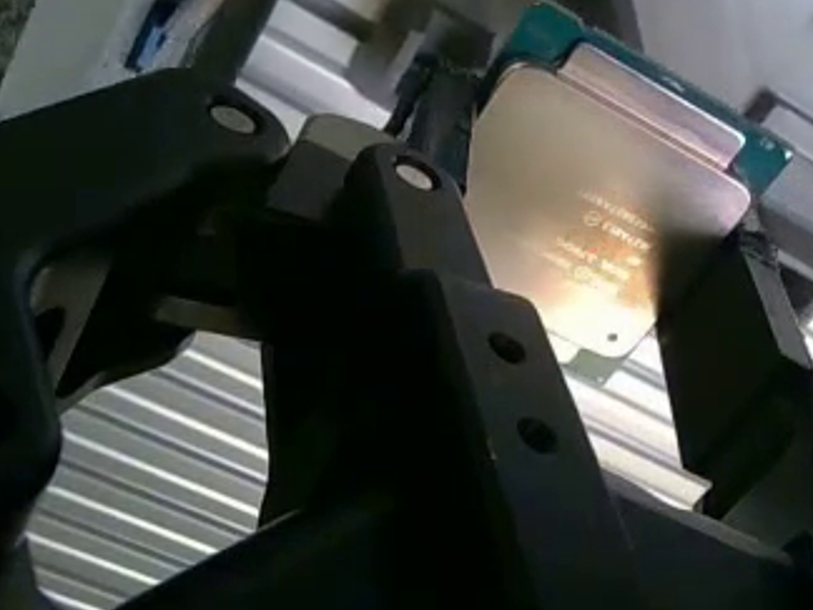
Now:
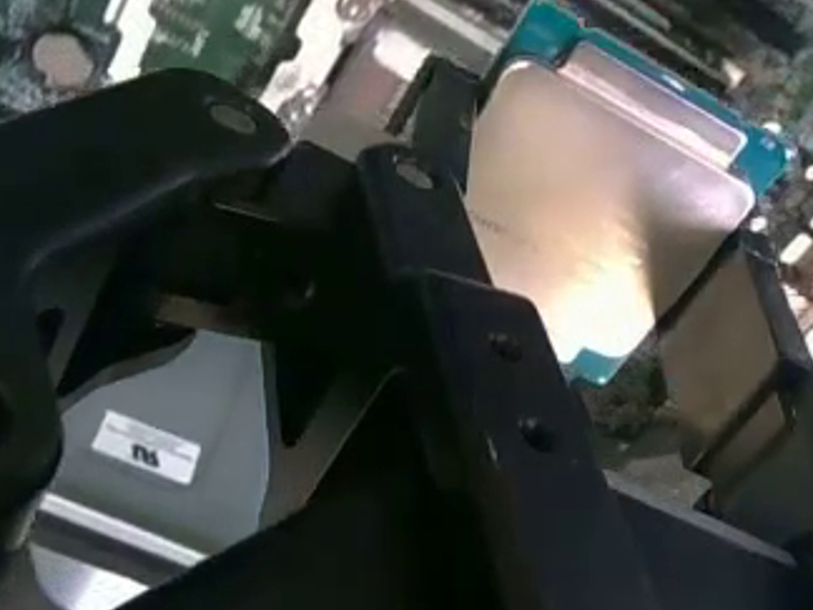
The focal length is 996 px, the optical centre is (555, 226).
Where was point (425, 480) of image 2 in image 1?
on the gripper
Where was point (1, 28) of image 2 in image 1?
out of view
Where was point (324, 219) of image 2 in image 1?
on the gripper
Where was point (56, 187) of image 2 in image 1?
on the gripper
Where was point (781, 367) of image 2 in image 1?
on the gripper
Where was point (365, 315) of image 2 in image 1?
on the gripper
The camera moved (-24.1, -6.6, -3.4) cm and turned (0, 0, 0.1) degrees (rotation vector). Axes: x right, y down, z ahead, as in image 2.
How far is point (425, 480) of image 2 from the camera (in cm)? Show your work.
In image 1: it moves with the camera, so can't triangulate
Estimated depth: about 7.8 cm
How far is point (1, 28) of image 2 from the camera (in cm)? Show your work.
In image 1: out of view, so can't triangulate
Estimated depth: about 34.7 cm
